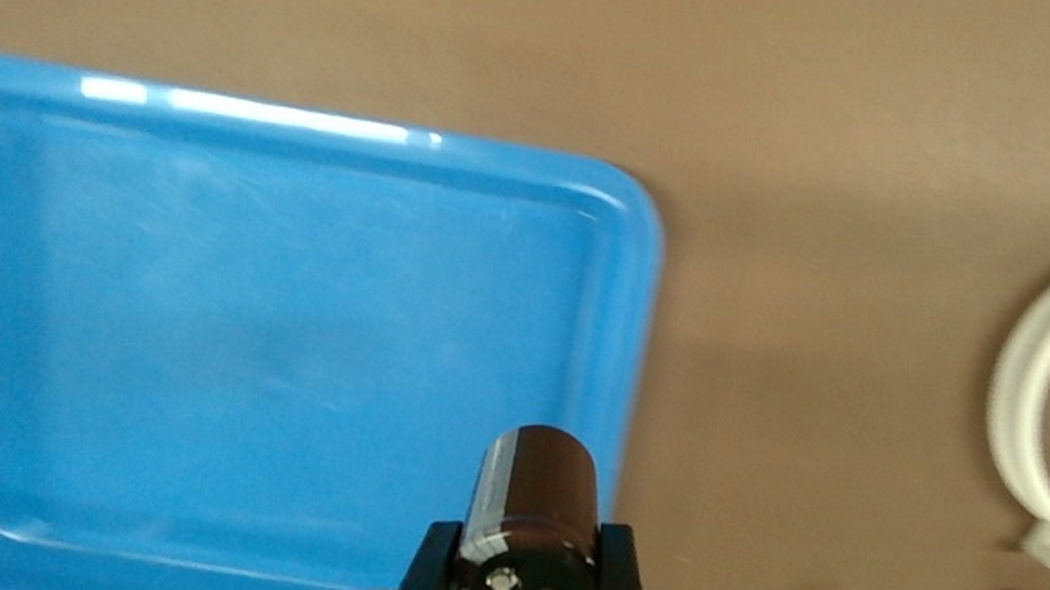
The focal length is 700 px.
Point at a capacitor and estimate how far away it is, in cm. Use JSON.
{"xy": [527, 536], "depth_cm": 13.4}
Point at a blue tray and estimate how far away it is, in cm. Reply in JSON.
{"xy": [261, 337], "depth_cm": 33.6}
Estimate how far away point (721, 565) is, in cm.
37.1
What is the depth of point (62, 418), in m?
0.343
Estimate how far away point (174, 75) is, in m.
0.307
